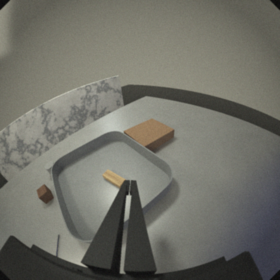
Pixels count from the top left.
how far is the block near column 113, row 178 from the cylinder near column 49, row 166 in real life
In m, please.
About 0.181 m.
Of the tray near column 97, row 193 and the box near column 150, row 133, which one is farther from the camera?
The box.
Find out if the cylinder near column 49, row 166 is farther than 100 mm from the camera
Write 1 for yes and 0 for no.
1
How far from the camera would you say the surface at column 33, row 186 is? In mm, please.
About 216 mm.
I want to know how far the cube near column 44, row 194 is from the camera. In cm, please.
About 17.7 cm.
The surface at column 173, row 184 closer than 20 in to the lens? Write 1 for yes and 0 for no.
1
